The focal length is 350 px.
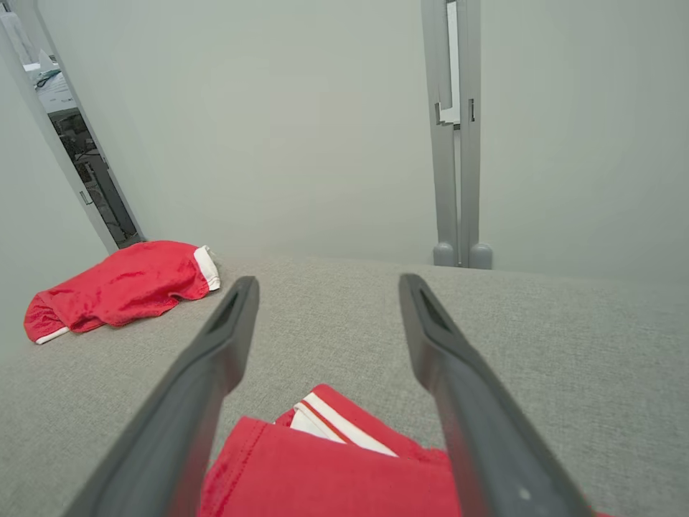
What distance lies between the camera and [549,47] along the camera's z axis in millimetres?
511

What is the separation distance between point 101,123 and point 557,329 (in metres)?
1.193

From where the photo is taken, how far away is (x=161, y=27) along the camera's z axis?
0.736 m

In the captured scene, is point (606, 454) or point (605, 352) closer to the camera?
point (606, 454)

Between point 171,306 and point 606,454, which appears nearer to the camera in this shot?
point 606,454

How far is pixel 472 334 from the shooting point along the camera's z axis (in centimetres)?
30.5

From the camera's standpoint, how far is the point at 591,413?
8.92 inches

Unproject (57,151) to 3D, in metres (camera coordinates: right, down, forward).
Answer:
(-0.679, -0.254, 0.769)

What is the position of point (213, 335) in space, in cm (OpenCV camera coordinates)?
(-3.1, 1.9, 8.3)

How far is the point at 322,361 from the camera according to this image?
0.303 m

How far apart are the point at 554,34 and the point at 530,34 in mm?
31

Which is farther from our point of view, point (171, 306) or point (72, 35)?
point (72, 35)

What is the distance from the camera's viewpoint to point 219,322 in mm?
87

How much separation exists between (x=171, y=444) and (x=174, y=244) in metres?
0.575

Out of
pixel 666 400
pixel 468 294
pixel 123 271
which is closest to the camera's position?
pixel 666 400

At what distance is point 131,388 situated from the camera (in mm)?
315

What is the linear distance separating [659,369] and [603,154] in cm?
41.8

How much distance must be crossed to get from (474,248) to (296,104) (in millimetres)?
453

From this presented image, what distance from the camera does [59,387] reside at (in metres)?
0.340

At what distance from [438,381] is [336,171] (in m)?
0.699

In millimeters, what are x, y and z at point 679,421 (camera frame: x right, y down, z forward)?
(196, 95, 214)

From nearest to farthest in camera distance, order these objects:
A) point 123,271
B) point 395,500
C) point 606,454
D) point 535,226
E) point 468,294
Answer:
point 395,500 < point 606,454 < point 468,294 < point 123,271 < point 535,226

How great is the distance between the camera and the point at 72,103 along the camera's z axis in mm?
965
